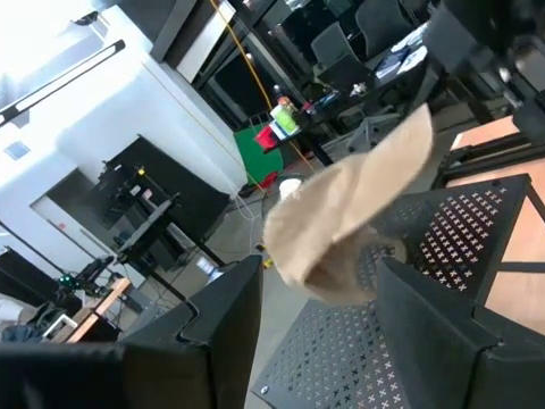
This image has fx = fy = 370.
Depth to point (153, 120), please. Write numbers in words. Four hundred two centimetres.
Point (500, 123) — depth? Write numbers in words. Seventy-eight centimetres.
Find the distance between point (19, 205) and the camera. Write numbers in words. Three hundred forty-two centimetres.
